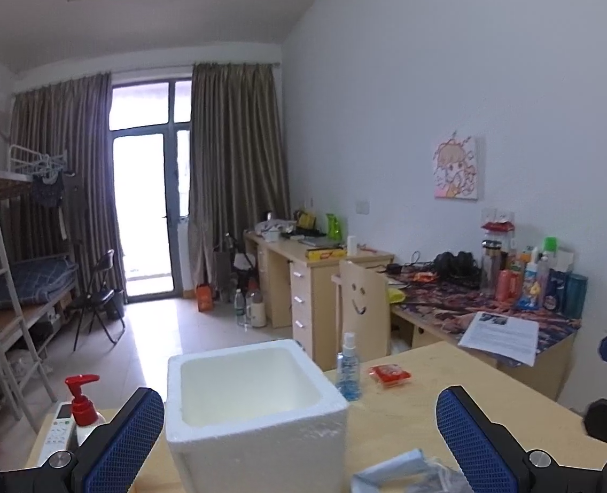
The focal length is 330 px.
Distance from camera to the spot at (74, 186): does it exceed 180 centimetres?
Yes.
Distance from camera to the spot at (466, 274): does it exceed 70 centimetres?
Yes.
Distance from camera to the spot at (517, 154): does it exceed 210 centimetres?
No.
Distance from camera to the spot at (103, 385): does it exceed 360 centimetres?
No.
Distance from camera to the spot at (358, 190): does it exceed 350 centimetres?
No.
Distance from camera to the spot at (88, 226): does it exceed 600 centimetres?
No.
